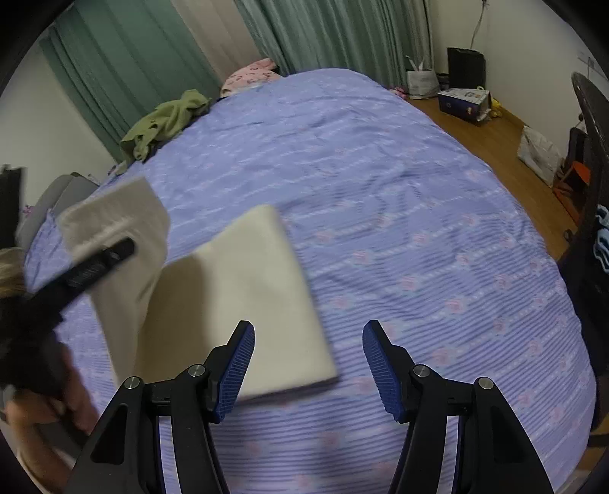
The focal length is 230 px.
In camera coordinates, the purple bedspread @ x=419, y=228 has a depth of 29.3 cm.
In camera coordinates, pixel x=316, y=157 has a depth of 43.3 cm.
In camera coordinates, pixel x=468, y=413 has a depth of 5.5 cm.
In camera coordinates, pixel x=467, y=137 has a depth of 114.9 cm.
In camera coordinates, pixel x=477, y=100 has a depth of 105.2 cm.
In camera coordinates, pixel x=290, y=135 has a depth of 51.2 cm.
